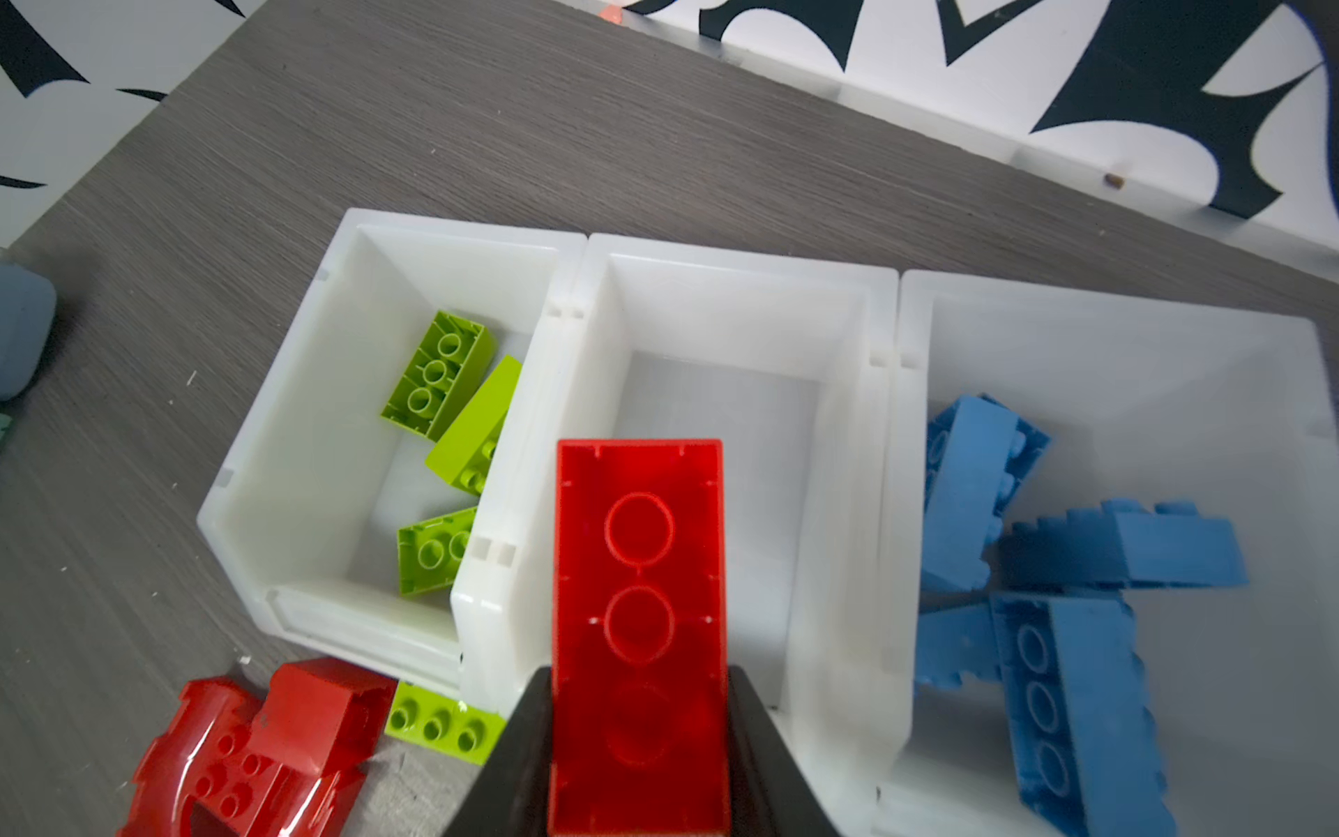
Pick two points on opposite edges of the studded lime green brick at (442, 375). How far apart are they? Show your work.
Real span ≈ 6.4 cm
Edge pixels: (413, 431), (472, 321)
Span in pixels = √((472 - 413)² + (431 - 321)²) = 125 px
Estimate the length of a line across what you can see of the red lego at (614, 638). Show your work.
Real span ≈ 3.1 cm
Edge pixels: (554, 638), (725, 638)
Span in pixels = 725 - 554 = 171 px
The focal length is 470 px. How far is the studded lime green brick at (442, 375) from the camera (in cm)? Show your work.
Depth = focal length · real span / span in pixels = 470 · 6.4 / 125 = 24.1 cm
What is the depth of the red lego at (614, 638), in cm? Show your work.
Depth = focal length · real span / span in pixels = 470 · 3.1 / 171 = 8.5 cm
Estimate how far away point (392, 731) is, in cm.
20.1
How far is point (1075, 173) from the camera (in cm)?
28.5
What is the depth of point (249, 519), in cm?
18.9
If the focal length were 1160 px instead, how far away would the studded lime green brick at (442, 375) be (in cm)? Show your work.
Depth = focal length · real span / span in pixels = 1160 · 6.4 / 125 = 59.4 cm
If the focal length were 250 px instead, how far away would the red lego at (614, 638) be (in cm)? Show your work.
Depth = focal length · real span / span in pixels = 250 · 3.1 / 171 = 4.5 cm
